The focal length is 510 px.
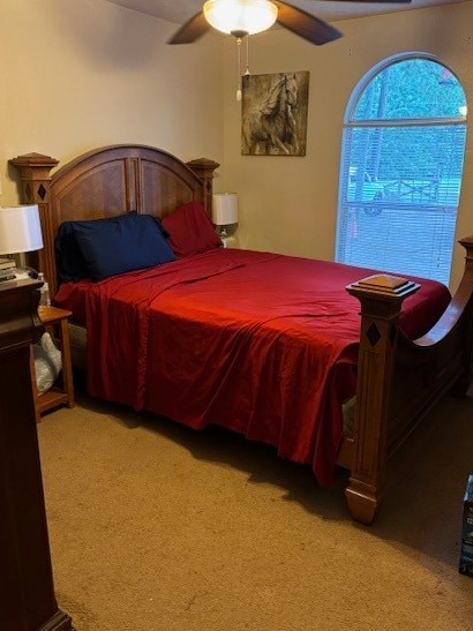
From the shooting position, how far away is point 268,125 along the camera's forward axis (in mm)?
4368

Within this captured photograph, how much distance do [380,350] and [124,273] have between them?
1.86 metres

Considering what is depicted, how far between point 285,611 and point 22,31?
3.27 m

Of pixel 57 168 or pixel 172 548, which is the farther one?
pixel 57 168

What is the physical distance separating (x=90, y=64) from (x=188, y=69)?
1.01 meters

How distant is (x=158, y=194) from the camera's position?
13.1 feet

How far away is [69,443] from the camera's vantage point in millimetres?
2748

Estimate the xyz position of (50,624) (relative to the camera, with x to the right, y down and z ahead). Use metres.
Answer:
(-0.54, 0.89, 1.52)

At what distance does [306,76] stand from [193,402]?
2.86 metres

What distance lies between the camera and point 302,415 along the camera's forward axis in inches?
87.9

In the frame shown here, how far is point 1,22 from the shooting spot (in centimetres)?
289

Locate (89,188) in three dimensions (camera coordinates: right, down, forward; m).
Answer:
(-1.00, -0.86, 3.48)

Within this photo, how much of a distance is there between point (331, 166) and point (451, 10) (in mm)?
1312

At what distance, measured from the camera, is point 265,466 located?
2551 mm

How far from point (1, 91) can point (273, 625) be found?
3.02 meters

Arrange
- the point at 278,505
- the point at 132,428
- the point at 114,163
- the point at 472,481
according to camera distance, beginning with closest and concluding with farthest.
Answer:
the point at 472,481, the point at 278,505, the point at 132,428, the point at 114,163

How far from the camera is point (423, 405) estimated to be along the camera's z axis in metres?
2.60

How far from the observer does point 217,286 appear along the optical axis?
3.03m

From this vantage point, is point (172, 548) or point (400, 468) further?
point (400, 468)

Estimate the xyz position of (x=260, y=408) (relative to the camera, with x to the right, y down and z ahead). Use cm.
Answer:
(11, 43, 238)

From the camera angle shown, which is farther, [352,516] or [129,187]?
[129,187]

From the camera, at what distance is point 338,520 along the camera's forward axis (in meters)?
2.17

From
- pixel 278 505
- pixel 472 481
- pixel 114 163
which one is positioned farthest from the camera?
pixel 114 163
